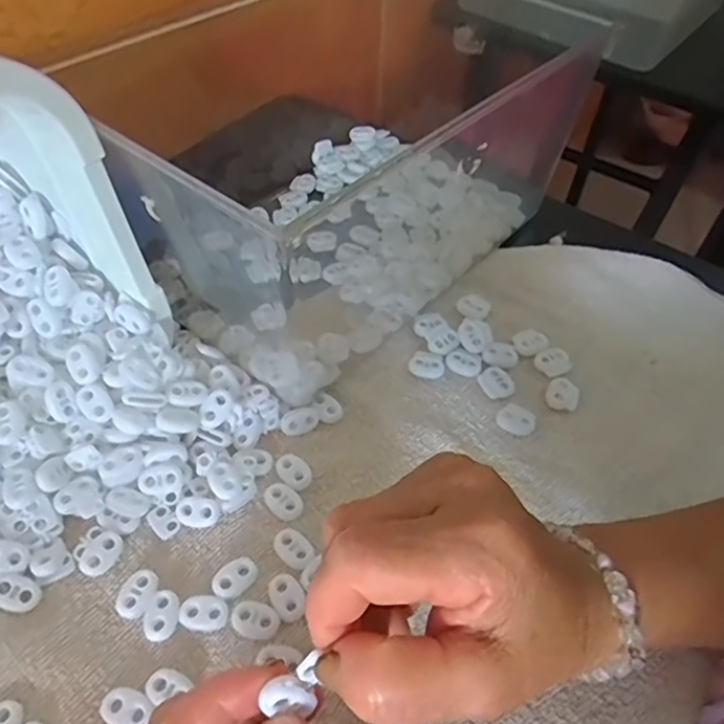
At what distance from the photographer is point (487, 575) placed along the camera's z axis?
0.592ft

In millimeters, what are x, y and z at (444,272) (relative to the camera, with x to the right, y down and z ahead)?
(57, -61, 420)

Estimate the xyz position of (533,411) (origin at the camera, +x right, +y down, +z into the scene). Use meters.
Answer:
(0.102, 0.029, 0.367)

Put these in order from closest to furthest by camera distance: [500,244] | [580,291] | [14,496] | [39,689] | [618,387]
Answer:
[39,689] → [14,496] → [618,387] → [580,291] → [500,244]

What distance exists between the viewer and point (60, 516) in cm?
30.8

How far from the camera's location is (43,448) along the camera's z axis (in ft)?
1.04

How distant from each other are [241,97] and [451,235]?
331 mm

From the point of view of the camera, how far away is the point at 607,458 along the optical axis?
13.88 inches

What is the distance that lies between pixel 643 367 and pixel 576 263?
8.7 centimetres

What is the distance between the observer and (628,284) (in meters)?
0.43

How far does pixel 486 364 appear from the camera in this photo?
389mm

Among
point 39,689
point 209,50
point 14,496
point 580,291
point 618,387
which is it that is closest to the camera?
point 39,689

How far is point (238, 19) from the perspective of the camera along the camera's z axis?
59.7 centimetres

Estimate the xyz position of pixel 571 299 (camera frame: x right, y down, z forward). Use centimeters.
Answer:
(14.3, -4.3, 42.1)

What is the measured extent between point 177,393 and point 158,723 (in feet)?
0.59

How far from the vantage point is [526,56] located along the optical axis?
0.73 m

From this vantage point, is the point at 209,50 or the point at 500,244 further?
the point at 209,50

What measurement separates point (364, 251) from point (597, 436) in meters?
0.20

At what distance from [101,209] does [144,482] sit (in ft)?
0.46

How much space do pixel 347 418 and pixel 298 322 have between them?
3.11 inches

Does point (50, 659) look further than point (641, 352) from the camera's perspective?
No

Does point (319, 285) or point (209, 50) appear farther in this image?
point (209, 50)

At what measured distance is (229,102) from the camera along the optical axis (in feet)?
2.13
